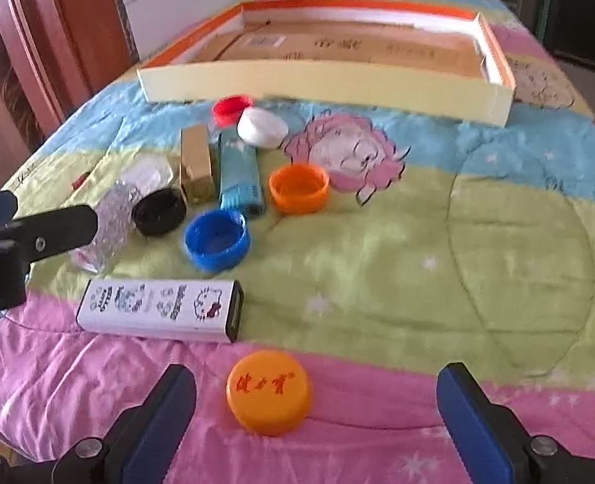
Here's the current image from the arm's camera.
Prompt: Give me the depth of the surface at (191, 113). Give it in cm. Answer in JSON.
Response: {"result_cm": 27.7}

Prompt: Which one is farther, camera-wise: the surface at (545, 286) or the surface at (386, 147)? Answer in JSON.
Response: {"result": "surface at (386, 147)"}

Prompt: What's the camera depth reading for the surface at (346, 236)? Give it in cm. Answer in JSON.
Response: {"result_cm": 17.9}

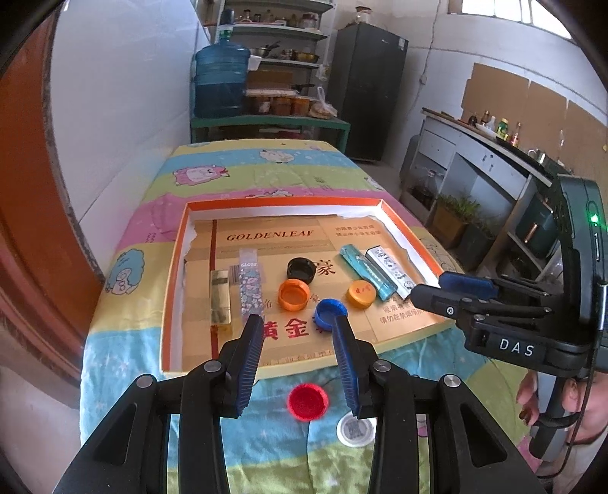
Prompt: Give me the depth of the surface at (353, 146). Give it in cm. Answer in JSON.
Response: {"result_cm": 212.3}

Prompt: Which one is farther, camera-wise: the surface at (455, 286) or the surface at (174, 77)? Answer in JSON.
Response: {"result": "surface at (174, 77)"}

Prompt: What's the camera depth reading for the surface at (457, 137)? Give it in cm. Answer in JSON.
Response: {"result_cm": 100.5}

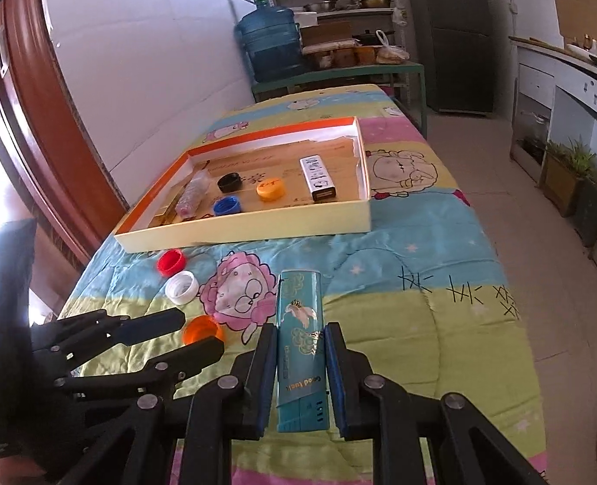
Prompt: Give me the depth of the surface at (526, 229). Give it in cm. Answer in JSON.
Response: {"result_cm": 80.6}

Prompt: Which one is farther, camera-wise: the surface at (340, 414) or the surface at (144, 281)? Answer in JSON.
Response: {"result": "surface at (144, 281)"}

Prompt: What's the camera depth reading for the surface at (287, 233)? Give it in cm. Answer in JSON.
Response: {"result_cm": 24.0}

